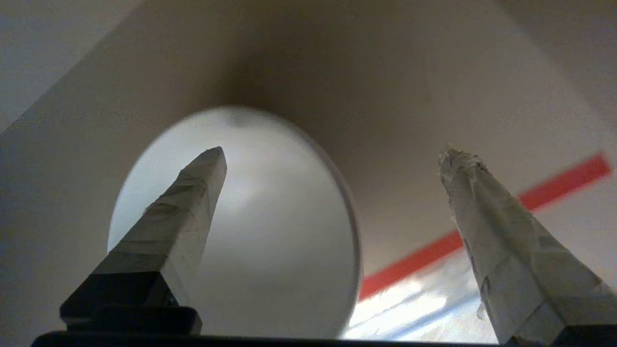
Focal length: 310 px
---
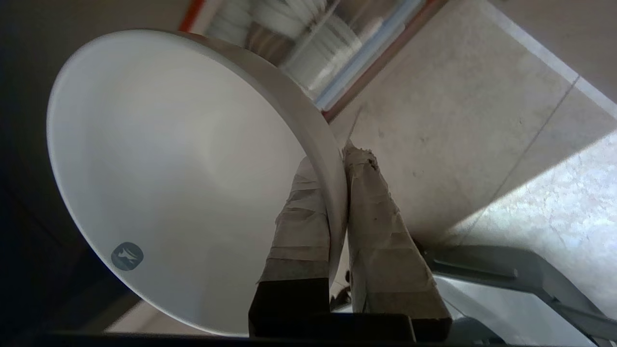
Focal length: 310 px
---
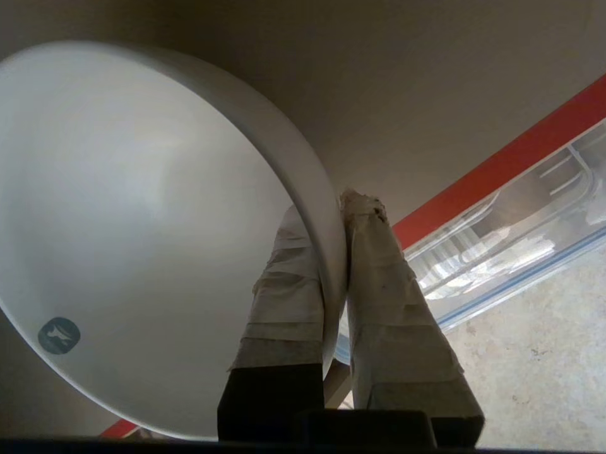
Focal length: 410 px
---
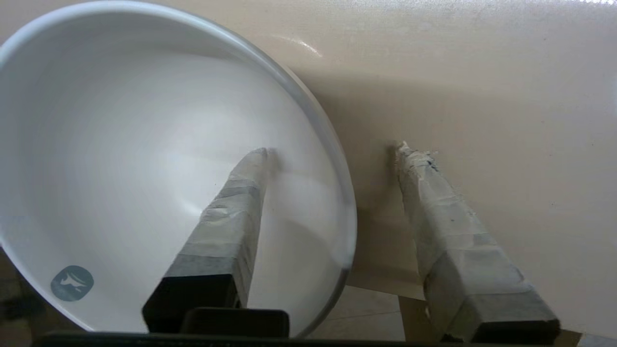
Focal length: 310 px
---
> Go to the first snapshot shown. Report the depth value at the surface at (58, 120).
23.1 cm
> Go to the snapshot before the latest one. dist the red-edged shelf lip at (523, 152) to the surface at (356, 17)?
6.5 cm
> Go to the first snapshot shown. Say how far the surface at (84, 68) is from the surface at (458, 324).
40.4 cm
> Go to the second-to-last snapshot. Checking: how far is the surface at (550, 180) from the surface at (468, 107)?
20.7 cm
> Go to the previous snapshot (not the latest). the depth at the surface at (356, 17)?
12.6 cm
